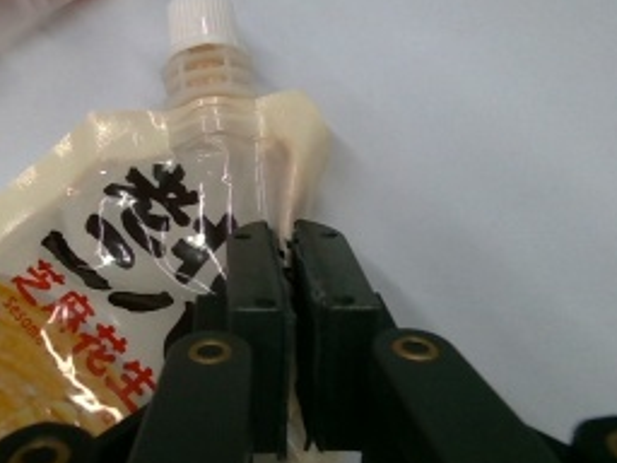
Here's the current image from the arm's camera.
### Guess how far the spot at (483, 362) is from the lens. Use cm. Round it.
Close to 11 cm.

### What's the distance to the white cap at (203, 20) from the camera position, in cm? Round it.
Looks like 12 cm.

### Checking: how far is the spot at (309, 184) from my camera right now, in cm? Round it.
11 cm from the camera.

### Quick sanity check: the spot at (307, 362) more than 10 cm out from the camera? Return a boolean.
false

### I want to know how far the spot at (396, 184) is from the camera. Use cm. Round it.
It's 13 cm away.

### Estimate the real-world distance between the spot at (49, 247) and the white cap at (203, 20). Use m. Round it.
Best guess: 0.06 m.

